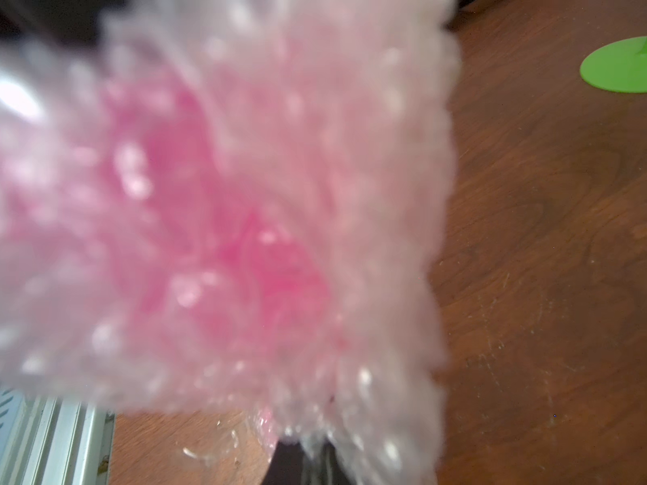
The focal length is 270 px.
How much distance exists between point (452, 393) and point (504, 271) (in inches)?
2.74

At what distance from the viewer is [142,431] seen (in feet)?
0.614

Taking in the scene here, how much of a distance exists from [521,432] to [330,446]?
10.5cm

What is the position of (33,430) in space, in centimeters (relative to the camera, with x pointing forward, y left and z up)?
(22.5, 24.6, -14.9)

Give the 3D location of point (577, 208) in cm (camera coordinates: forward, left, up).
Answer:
(16.1, -14.7, 1.8)

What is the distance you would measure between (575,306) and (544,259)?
2.6 cm

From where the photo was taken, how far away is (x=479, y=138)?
0.707 ft

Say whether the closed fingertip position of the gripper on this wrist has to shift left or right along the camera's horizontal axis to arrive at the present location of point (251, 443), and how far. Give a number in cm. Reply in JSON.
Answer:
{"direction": "left", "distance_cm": 4.1}

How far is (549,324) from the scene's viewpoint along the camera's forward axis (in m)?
0.137

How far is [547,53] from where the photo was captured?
24.1 cm

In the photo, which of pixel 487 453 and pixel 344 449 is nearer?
pixel 344 449

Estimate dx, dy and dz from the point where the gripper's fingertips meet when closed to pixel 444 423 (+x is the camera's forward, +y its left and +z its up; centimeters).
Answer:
(3.6, -5.9, -3.1)

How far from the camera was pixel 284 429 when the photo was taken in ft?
0.219

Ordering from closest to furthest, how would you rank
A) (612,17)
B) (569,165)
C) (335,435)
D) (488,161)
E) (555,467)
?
(335,435) → (555,467) → (569,165) → (488,161) → (612,17)

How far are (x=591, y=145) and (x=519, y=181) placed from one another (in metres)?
0.048

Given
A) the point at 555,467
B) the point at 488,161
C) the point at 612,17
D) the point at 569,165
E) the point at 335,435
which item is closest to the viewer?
the point at 335,435

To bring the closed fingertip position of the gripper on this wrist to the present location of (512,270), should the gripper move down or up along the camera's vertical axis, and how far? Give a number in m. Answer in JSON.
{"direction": "up", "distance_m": 0.034}

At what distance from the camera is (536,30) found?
26.4 cm

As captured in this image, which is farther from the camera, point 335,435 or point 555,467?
point 555,467

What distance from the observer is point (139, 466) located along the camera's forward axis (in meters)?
0.174

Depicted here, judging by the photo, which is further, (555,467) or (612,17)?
(612,17)

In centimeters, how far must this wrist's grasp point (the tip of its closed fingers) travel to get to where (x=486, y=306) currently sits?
10.7

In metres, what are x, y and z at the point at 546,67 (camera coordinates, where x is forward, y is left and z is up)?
(0.232, -0.188, 0.138)

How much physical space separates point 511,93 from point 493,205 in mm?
115

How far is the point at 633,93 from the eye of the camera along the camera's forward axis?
0.625ft

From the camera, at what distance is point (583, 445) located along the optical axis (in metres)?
0.113

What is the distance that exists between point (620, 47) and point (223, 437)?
39.1 cm
